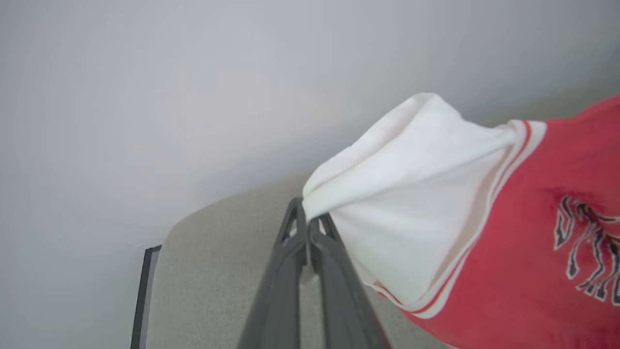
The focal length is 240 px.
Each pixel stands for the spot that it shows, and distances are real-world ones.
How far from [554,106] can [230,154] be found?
2.400ft

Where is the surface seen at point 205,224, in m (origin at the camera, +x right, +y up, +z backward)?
(-0.170, -0.096, -0.390)

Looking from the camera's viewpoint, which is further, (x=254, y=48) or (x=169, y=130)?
(x=169, y=130)

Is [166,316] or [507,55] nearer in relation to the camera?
[166,316]

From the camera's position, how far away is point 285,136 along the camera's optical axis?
0.481 m

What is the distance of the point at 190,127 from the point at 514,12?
22.00 inches

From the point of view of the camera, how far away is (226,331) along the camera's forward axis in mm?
283

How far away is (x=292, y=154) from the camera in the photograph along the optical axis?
52.1 centimetres

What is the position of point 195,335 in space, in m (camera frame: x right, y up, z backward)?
(-0.141, -0.213, -0.290)

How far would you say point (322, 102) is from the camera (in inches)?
16.90

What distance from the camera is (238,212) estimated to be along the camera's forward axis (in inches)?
15.24

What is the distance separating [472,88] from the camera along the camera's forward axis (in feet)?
1.472

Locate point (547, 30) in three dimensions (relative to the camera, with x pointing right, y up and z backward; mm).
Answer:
(396, 226, -372)

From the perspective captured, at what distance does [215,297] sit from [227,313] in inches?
1.14

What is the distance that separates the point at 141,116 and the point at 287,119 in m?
0.248

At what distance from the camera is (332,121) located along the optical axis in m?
0.467

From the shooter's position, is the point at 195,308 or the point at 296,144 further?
the point at 296,144

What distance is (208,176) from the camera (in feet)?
1.753

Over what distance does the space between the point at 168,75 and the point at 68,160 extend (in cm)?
27.8

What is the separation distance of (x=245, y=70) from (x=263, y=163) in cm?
21.9

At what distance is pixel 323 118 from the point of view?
1.504 feet
